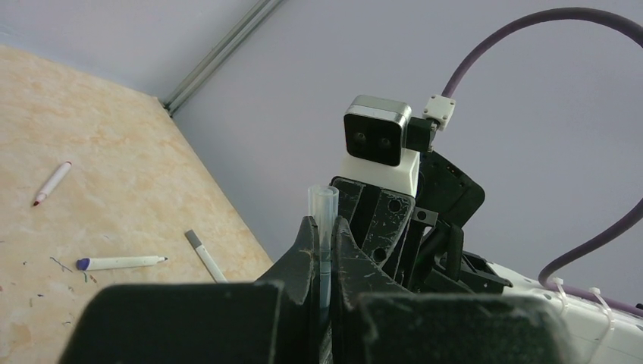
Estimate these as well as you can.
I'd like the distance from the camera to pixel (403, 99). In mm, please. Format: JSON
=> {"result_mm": 682}
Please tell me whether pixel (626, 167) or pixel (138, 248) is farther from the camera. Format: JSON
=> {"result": "pixel (626, 167)"}
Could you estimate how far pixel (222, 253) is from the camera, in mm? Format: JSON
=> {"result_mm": 553}
